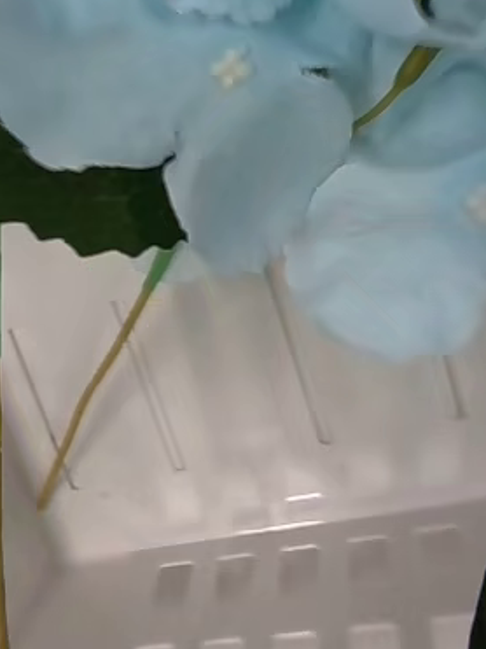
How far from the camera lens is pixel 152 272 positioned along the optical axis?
0.247 m

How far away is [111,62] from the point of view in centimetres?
10.0

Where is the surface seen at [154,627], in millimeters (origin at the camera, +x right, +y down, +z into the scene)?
(-33, 111, 263)

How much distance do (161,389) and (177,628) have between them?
0.280 feet

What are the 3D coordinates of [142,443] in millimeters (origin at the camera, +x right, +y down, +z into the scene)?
(-41, 48, 282)

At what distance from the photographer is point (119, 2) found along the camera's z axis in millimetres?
96

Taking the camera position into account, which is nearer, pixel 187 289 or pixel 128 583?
pixel 187 289

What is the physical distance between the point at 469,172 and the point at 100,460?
211 millimetres

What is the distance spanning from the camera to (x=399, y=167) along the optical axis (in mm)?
120

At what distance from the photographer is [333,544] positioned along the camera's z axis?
27.1 cm

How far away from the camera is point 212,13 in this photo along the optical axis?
9.7 centimetres

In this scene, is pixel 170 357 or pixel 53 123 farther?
pixel 170 357

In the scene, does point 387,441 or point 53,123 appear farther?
point 387,441

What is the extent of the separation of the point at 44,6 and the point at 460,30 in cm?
6.7

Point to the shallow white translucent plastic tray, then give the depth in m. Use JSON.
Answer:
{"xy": [284, 627], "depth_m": 0.245}

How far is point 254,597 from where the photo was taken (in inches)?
10.28

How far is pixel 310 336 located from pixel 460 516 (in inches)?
3.26

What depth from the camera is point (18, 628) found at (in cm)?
27.7
